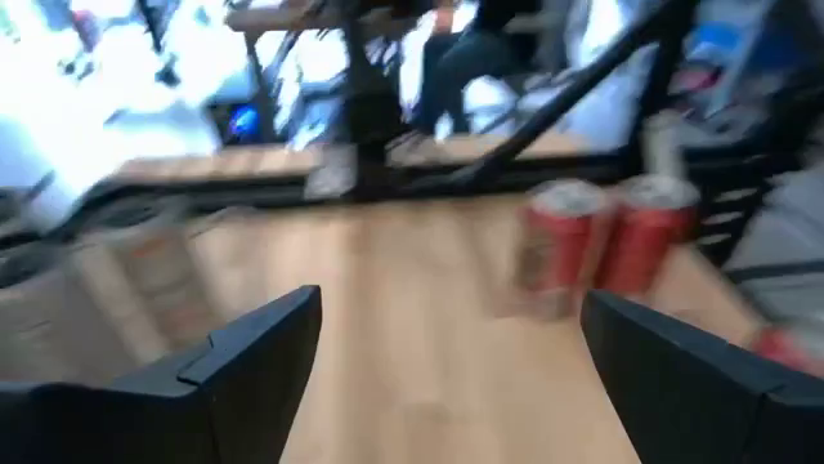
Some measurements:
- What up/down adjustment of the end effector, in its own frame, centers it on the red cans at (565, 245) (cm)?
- Down 6.9 cm.
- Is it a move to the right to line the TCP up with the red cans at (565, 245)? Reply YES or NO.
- YES.
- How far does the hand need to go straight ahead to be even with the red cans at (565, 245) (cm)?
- Approximately 22.4 cm.
